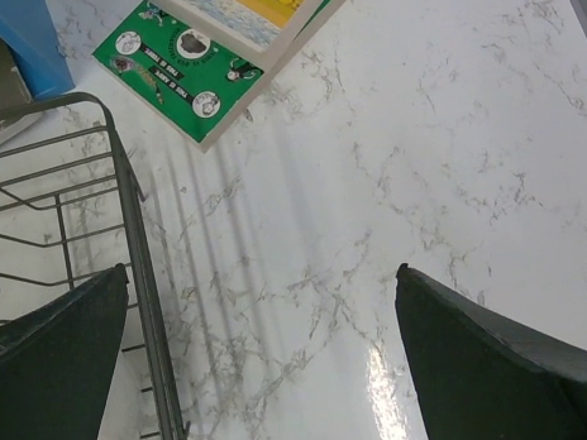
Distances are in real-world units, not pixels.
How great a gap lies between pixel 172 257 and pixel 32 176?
0.405ft

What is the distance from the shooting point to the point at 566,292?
36.2 centimetres

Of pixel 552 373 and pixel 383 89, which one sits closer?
pixel 552 373

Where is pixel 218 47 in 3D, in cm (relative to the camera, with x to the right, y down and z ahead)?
(-6.1, -14.0, 39.6)

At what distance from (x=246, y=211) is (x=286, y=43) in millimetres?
136

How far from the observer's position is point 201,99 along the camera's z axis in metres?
0.388

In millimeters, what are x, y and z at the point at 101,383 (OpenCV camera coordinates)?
(-49, 42, 124)

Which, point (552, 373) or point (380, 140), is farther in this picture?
point (380, 140)

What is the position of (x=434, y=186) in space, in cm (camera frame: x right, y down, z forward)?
(10.7, -2.6, 38.3)

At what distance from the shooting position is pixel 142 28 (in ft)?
1.330

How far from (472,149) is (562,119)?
0.239ft

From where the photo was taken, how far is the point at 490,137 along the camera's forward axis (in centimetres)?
38.9

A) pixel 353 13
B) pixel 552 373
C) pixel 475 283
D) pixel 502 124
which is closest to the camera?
pixel 552 373

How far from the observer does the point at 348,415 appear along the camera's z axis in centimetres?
35.3

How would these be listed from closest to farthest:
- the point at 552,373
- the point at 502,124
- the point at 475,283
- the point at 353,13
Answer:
1. the point at 552,373
2. the point at 475,283
3. the point at 502,124
4. the point at 353,13

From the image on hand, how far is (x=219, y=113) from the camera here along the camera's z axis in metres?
0.384

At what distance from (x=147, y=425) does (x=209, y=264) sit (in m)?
0.125

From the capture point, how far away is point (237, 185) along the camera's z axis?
39.2cm

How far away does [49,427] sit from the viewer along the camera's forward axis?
9.5 centimetres

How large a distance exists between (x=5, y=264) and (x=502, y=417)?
40.7 cm

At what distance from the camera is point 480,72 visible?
1.315ft

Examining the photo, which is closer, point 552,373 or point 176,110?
point 552,373

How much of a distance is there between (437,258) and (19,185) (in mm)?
343
